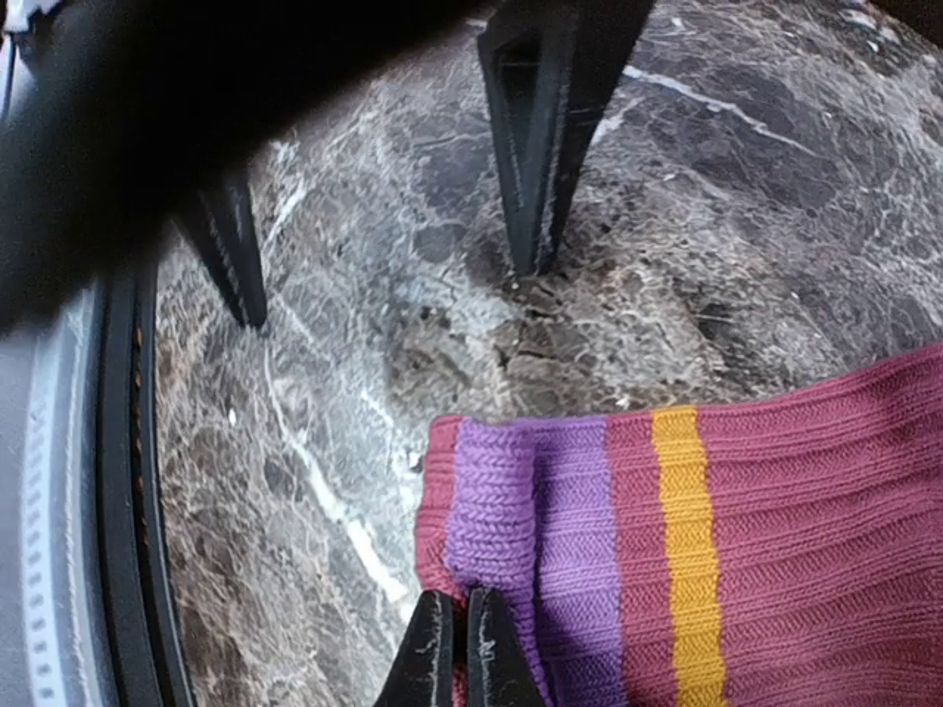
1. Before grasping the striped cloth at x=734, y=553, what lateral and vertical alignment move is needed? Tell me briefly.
The move is 54 mm right and 16 mm up.
